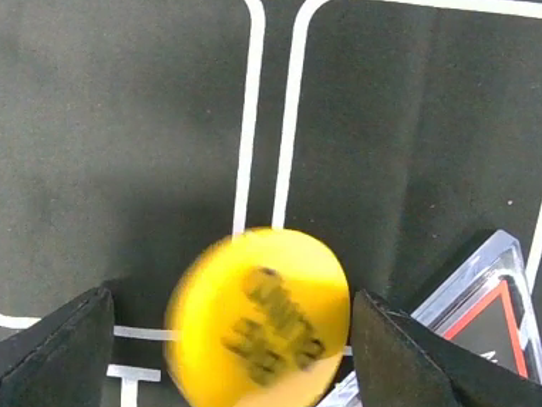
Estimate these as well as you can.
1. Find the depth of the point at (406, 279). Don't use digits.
Fifteen centimetres.
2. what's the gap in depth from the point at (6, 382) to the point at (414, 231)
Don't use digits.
Seven centimetres.
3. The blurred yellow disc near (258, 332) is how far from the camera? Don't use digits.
Fourteen centimetres.
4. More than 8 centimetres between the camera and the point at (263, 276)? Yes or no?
Yes.
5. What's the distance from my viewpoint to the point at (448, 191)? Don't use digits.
Fifteen centimetres.
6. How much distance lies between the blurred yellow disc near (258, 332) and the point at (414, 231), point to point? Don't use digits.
Five centimetres.
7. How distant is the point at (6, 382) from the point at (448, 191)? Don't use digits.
Eleven centimetres.
